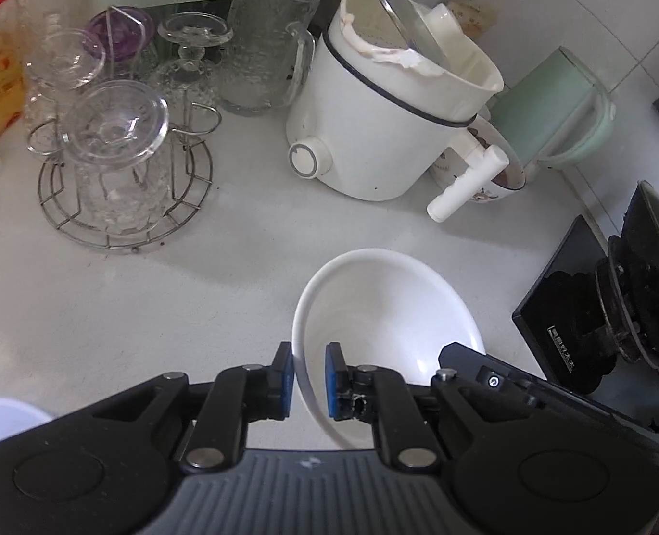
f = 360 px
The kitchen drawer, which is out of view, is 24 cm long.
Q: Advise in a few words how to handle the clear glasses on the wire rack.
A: Grip gently and lift straight up
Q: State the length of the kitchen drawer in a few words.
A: 24 cm
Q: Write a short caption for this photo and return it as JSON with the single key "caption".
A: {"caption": "A gripper reaches over a kitchen counter with glassware and a stove nearby"}
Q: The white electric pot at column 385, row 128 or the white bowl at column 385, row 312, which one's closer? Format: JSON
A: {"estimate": "white bowl"}
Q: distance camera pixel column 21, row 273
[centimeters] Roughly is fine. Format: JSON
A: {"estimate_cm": 21}
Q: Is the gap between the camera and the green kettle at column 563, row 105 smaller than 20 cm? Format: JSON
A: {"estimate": false}
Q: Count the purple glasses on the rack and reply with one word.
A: One
